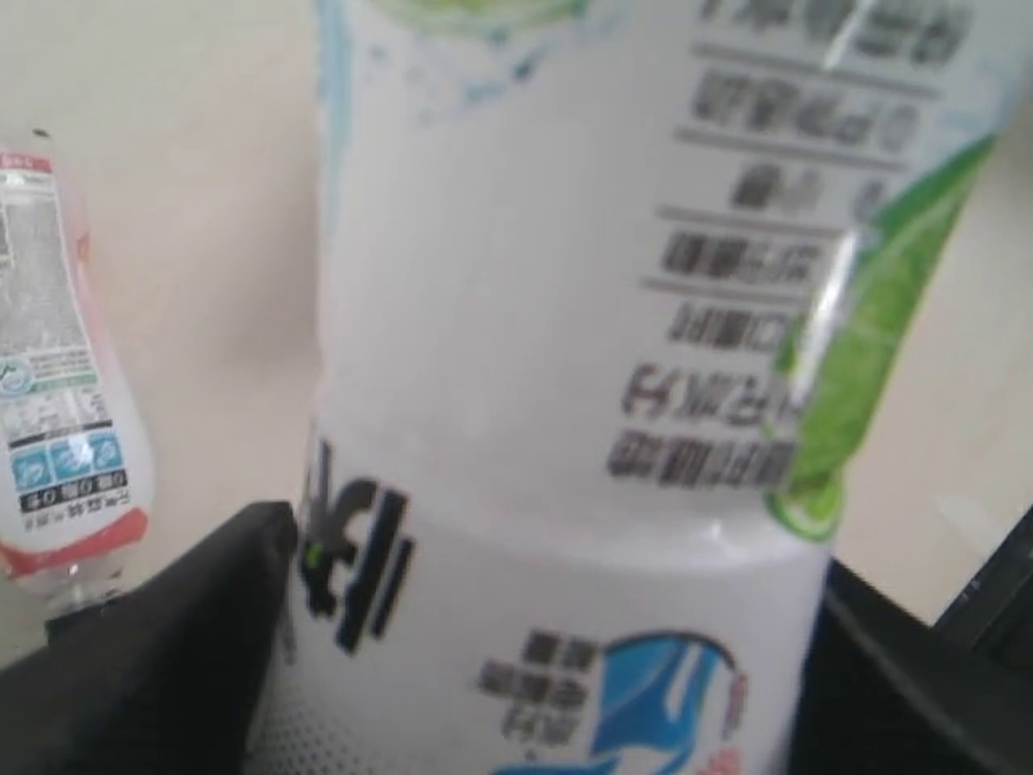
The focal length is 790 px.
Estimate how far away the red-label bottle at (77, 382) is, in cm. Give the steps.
Real size ≈ 14.5 cm
Edge pixels: (77, 231), (77, 604)
Size in pixels = 604 − 231 = 373 px
Distance from the camera = focal length × real size ÷ size in pixels = 790 × 14.5 ÷ 373 = 30.7 cm
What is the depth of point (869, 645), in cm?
8.1
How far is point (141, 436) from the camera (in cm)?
31.4
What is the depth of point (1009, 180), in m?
0.451
